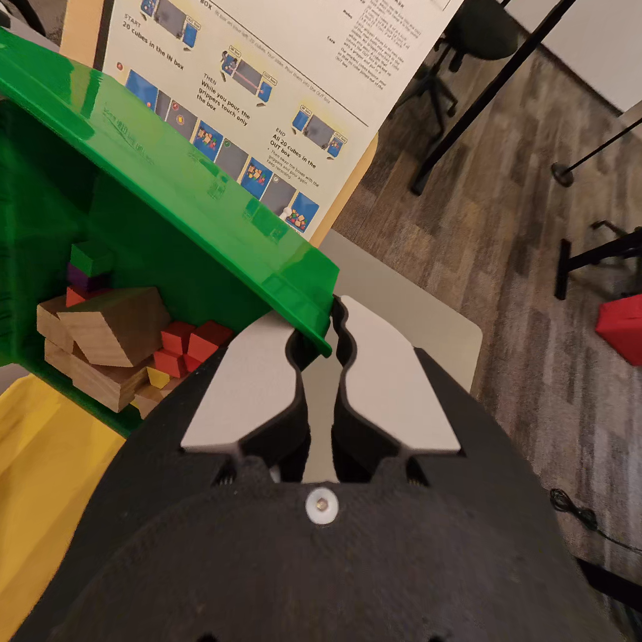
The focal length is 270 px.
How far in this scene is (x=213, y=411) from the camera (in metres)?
0.07

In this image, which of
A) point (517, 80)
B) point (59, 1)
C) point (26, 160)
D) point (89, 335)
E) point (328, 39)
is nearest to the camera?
point (26, 160)

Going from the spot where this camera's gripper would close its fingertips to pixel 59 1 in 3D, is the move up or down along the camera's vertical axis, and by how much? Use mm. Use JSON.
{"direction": "up", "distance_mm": 1559}

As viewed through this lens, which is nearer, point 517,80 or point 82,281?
point 82,281

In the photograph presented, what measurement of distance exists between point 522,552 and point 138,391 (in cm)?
28.6

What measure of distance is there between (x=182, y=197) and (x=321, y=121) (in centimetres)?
25.2

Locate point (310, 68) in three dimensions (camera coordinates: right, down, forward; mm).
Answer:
(-11, -255, 272)

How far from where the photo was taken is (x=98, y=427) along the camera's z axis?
0.39m

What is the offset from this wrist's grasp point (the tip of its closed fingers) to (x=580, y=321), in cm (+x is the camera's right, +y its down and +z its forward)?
(185.7, 1.1, 178.2)

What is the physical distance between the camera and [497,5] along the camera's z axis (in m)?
1.57

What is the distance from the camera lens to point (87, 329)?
0.639ft

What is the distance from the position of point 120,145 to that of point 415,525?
0.477ft

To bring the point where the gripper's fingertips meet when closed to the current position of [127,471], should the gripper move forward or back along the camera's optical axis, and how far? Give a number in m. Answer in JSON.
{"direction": "back", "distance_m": 0.086}

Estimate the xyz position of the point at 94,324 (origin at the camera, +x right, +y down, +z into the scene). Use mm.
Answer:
(-161, 3, 192)

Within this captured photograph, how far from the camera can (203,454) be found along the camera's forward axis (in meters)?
0.06

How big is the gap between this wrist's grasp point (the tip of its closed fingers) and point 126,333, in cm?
16.5

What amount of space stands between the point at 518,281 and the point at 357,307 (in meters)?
2.19

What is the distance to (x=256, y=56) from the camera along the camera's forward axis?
27.1cm

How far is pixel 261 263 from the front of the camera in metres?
0.11

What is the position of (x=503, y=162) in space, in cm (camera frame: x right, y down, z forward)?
(146.6, -127.8, 216.4)

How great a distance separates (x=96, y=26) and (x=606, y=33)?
4.61 meters

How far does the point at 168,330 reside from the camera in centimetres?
22.9

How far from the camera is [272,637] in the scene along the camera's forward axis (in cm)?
3.6

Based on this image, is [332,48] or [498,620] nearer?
[498,620]

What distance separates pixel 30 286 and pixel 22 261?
0.03 m

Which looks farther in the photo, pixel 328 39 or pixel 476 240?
pixel 476 240

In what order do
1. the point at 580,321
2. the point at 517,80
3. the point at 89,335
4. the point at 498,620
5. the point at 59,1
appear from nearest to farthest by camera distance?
the point at 498,620
the point at 89,335
the point at 59,1
the point at 580,321
the point at 517,80
